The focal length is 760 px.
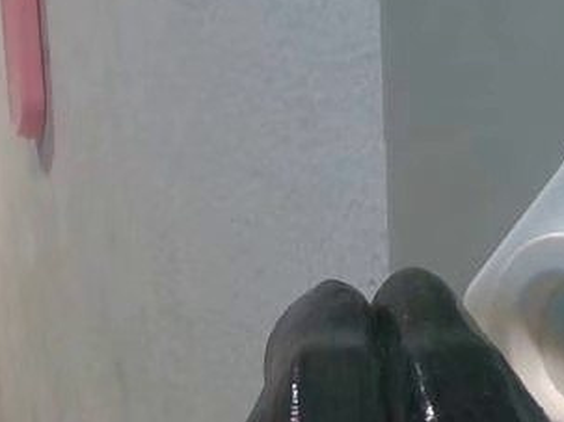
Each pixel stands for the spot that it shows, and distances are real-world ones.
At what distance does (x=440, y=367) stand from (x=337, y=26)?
11.2 cm

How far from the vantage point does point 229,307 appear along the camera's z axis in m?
0.24

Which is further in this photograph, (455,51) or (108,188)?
(108,188)

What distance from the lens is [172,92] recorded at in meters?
0.28

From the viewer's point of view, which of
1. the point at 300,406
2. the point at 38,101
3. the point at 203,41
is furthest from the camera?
the point at 38,101

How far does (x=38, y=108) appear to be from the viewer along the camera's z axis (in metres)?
0.51

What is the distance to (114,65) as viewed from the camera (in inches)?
13.94

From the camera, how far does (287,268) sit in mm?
197

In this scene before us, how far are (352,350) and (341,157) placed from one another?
0.10 meters

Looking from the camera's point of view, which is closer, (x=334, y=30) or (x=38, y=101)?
(x=334, y=30)

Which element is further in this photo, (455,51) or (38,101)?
(38,101)

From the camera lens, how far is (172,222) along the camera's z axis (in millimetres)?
298

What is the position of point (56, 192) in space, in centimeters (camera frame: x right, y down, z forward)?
(-15.3, -1.2, 52.3)

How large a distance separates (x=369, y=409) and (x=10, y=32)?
507 millimetres

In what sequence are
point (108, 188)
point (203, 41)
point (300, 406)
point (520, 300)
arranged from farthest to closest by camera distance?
point (108, 188)
point (203, 41)
point (520, 300)
point (300, 406)

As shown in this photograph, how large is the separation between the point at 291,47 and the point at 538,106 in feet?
0.30

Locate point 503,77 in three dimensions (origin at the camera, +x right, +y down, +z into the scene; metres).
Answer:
(0.035, -0.021, 0.118)

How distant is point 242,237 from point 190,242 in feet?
0.17

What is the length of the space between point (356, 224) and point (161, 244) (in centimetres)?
16.3

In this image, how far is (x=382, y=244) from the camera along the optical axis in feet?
0.51

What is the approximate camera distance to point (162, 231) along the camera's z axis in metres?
0.31

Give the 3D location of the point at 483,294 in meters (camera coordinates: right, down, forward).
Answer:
(0.031, 0.013, 0.115)

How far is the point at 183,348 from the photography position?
288 mm
